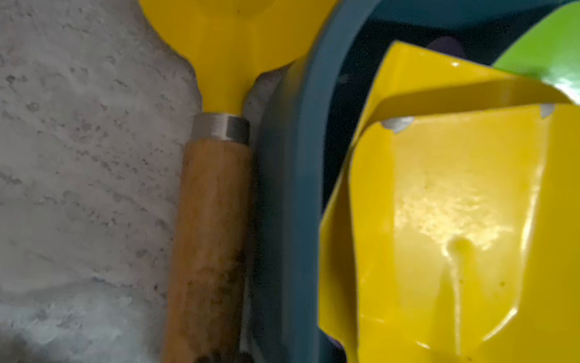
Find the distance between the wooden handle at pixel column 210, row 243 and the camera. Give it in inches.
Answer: It's about 4.5 in away.
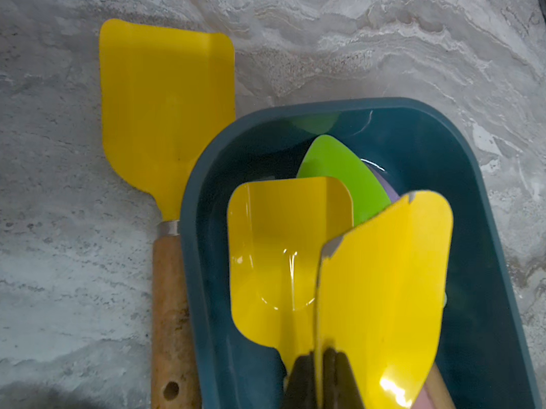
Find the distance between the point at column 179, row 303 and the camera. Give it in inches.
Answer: It's about 6.8 in away.
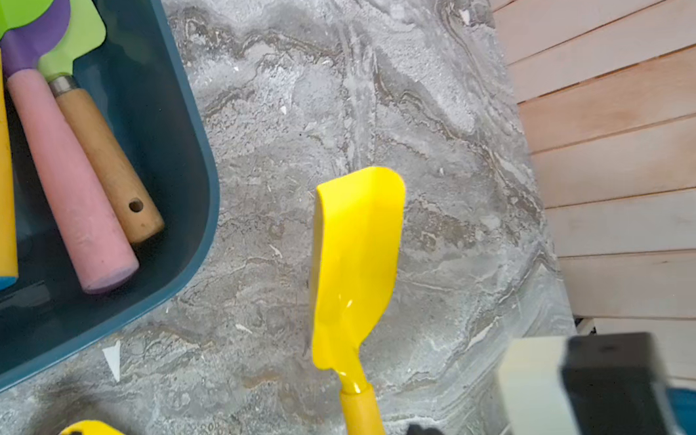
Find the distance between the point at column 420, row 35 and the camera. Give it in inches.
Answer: It's about 18.3 in away.
